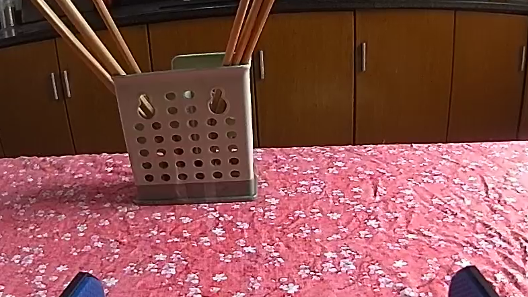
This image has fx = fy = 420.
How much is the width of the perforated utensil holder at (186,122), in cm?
12.6cm.

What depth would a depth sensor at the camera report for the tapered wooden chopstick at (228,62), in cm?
36.5cm.

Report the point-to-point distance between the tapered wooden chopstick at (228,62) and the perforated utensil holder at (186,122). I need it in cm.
7.2cm.

